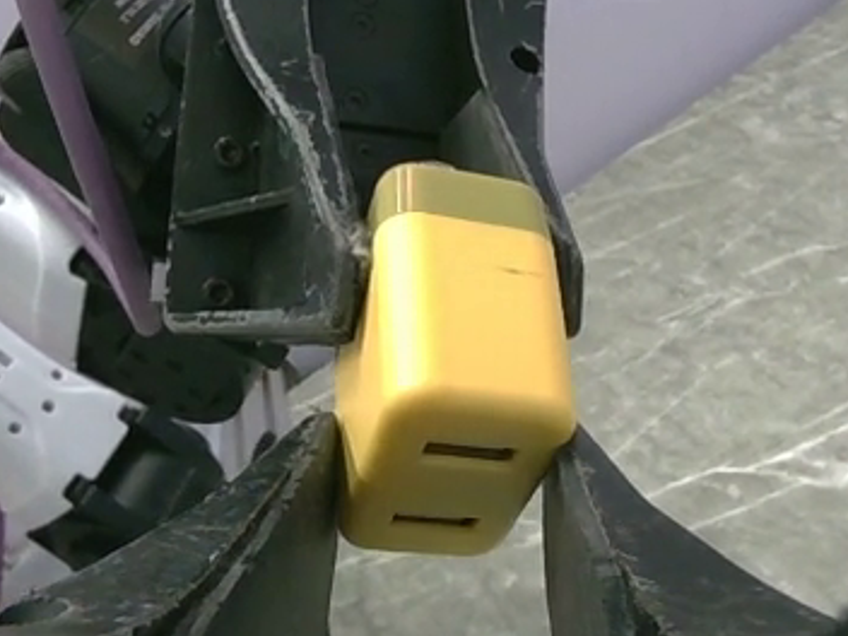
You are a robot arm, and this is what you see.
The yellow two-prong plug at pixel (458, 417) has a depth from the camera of 122 millimetres.
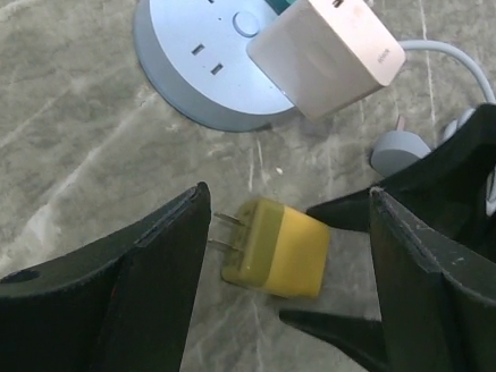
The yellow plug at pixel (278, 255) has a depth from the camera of 211 millimetres.
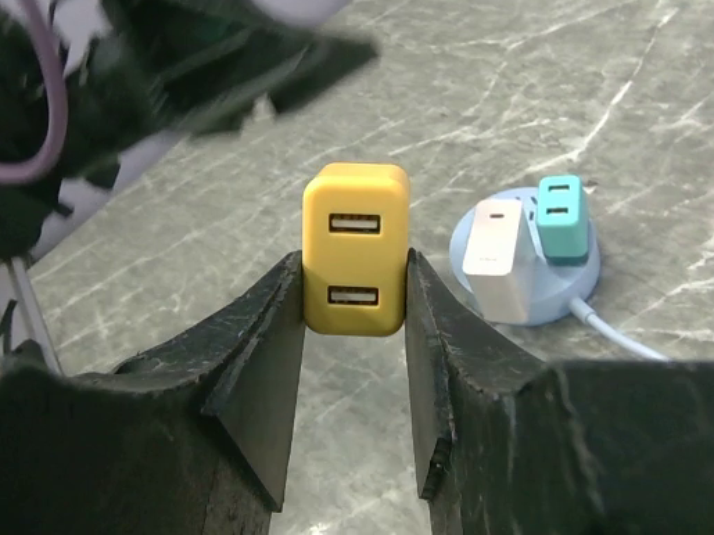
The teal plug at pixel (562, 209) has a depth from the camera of 328 millimetres.
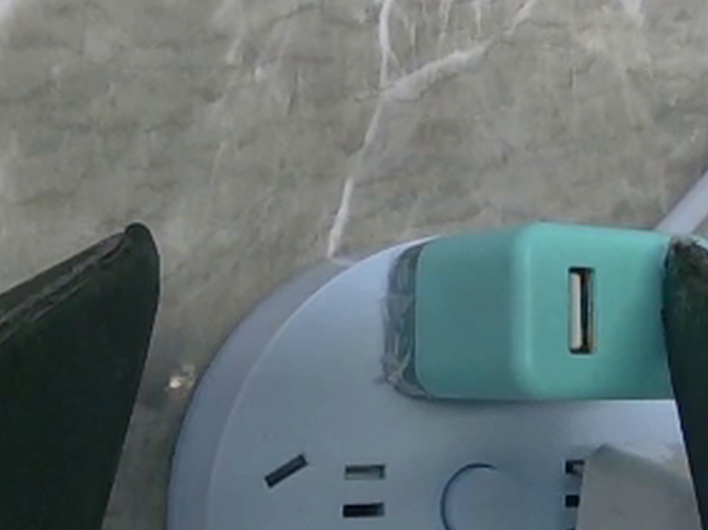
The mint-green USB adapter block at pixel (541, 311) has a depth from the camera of 136 millimetres.
